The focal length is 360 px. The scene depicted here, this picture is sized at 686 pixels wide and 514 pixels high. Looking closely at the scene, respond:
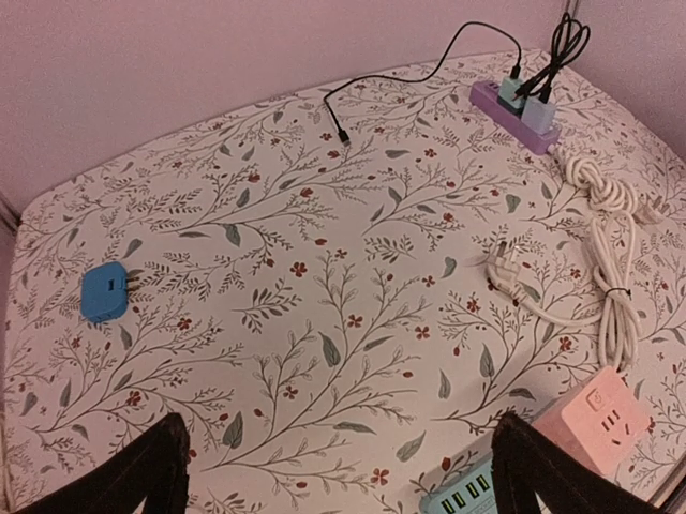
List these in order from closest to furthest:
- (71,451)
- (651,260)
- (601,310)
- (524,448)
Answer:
(524,448) < (71,451) < (601,310) < (651,260)

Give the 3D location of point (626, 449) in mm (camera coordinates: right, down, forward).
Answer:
(190, 130, 165)

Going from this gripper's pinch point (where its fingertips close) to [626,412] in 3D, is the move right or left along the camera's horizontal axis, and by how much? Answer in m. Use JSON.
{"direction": "right", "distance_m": 0.196}

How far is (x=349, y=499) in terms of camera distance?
241 mm

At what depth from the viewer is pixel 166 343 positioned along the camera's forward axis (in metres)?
0.323

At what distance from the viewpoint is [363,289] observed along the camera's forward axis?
13.73 inches

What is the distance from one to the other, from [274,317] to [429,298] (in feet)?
0.483

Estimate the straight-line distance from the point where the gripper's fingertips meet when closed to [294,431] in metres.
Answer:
0.209

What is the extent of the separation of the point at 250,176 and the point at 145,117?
0.216 metres

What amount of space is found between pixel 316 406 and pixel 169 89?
0.469m

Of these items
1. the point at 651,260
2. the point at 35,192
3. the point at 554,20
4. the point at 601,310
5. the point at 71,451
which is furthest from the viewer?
the point at 554,20

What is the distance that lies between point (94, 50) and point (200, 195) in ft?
0.856

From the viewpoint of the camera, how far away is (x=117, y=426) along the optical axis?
27.3 centimetres

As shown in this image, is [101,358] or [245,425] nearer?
[245,425]

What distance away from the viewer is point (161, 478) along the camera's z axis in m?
0.078

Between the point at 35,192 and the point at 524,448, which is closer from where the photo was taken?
the point at 524,448

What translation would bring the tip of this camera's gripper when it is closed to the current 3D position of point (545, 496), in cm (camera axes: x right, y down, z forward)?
(4.7, 0.4, -3.1)

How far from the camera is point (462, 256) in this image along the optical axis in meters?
0.366

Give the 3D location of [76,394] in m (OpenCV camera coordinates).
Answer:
(-0.268, 0.146, 0.289)

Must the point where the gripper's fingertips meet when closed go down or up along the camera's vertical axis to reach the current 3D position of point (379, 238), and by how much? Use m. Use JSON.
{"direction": "up", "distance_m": 0.067}

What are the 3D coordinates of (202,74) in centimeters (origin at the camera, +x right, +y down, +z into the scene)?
(-20.2, -26.2, 47.1)

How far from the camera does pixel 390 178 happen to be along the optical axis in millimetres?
433

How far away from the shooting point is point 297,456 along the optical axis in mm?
263

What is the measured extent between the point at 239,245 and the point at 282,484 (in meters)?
0.244

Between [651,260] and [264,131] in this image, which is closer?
[651,260]

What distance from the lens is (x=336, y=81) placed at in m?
0.570

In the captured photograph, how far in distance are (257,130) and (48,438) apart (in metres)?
0.476
